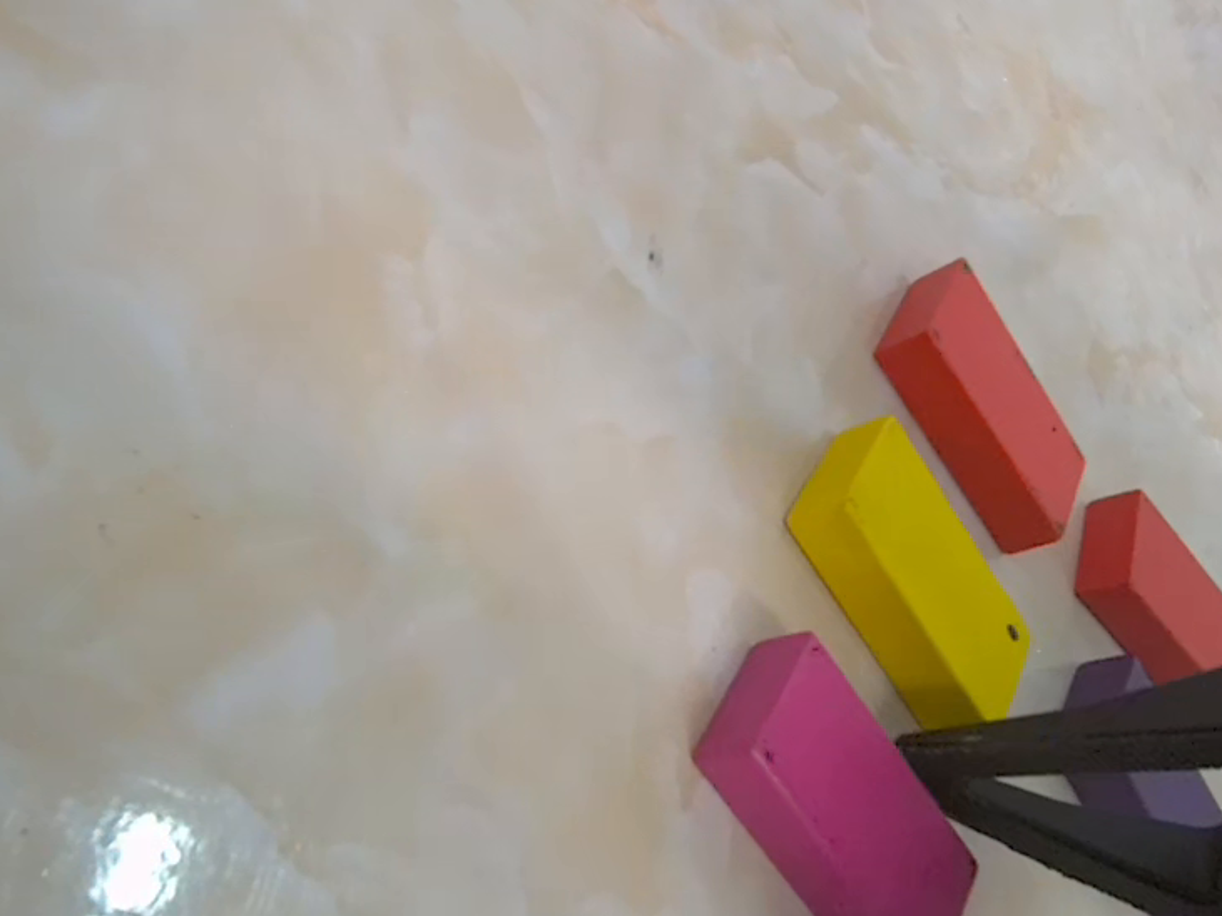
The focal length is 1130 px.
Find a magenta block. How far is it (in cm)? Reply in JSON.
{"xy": [796, 758], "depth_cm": 19.1}
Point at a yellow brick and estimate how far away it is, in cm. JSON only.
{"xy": [873, 520], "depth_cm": 21.9}
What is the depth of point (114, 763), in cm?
13.8
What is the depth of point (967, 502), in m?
0.269
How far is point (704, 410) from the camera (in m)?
0.216
